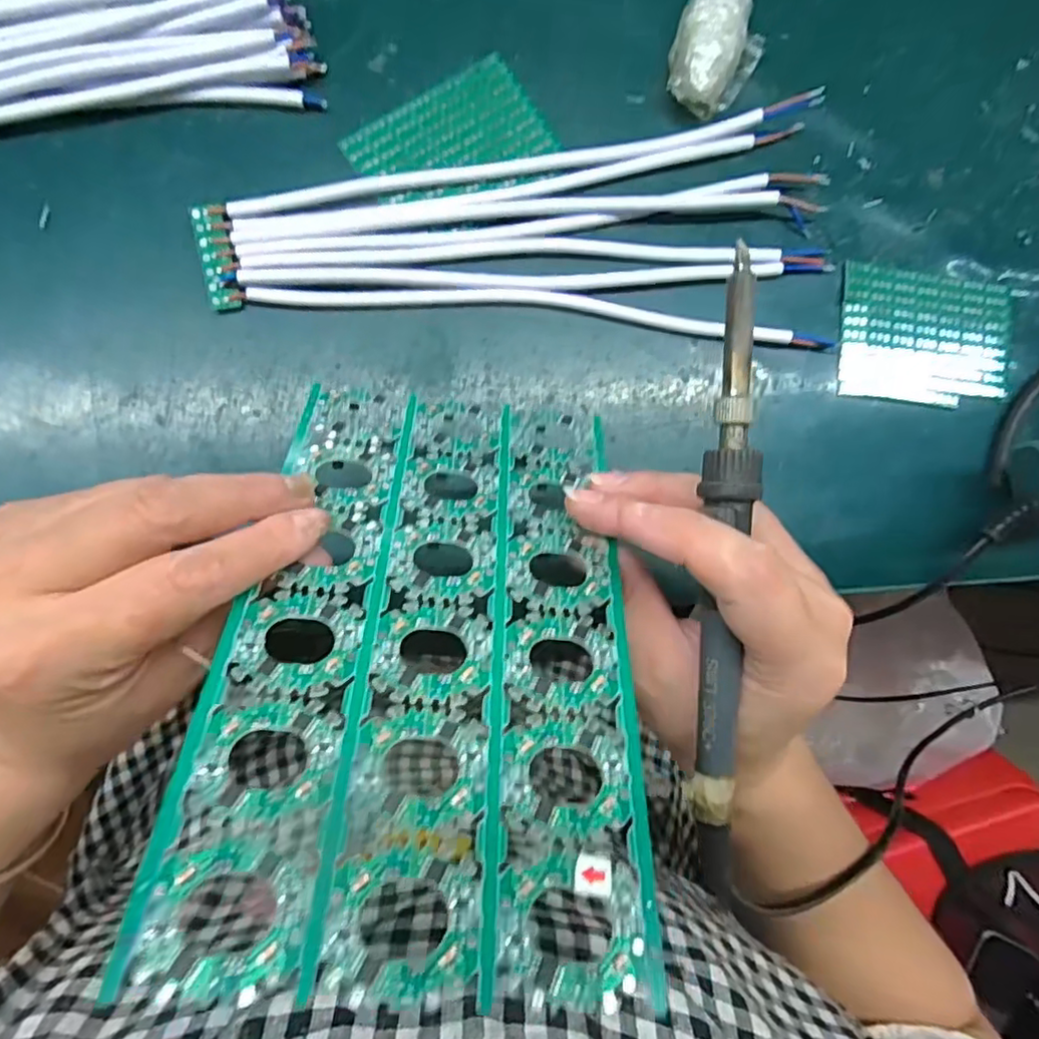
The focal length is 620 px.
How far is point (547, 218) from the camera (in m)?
0.299
